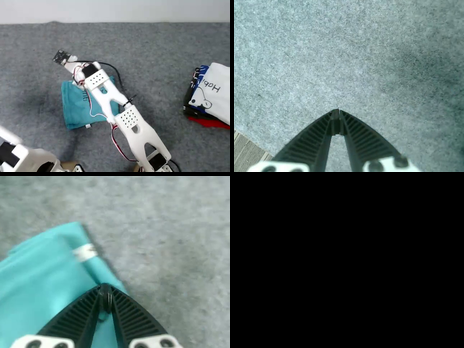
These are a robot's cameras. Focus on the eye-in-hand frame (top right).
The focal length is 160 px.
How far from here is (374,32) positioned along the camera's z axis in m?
0.229

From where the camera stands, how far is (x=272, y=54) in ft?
0.815

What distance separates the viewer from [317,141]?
94 millimetres

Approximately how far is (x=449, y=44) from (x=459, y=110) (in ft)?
0.314

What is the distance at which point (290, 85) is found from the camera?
0.833 ft

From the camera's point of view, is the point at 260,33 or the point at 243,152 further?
the point at 243,152

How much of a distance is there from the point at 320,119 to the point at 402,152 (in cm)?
19.0

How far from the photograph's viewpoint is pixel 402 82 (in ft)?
0.775

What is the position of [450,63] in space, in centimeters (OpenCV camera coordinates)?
(14.1, -3.1, 22.5)

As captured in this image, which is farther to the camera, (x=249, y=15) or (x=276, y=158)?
(x=249, y=15)

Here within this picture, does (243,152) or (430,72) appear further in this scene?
(243,152)

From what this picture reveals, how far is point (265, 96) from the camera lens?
0.260m

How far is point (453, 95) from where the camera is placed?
0.760ft

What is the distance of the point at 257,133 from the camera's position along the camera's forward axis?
27.1 cm

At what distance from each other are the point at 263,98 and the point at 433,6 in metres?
0.283

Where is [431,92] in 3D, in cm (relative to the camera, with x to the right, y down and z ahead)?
(11.9, 0.8, 23.4)

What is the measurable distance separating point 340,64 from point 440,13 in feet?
0.499

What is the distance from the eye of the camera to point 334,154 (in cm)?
26.5

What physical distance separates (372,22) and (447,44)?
10.6cm

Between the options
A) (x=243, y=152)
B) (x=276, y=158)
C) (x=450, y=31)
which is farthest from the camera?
(x=243, y=152)

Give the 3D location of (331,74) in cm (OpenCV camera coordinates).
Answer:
(-2.5, -1.7, 24.5)

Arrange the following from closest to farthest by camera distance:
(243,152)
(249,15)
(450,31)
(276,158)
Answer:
(276,158)
(450,31)
(249,15)
(243,152)

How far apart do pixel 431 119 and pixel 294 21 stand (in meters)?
0.247
